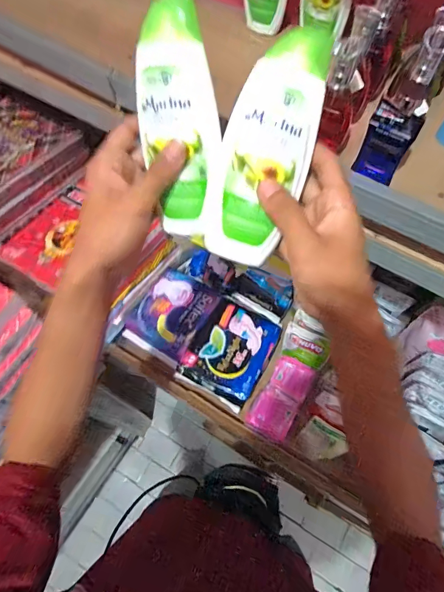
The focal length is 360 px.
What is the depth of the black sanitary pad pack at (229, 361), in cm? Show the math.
Endpoints: (261, 313), (211, 394)
Real span ≈ 19.1 cm
Span in pixels = √((261 − 211)² + (394 − 313)²) = 95 px
Distance from the camera = focal length × real span ÷ span in pixels = 360 × 19.1 ÷ 95 = 72.4 cm
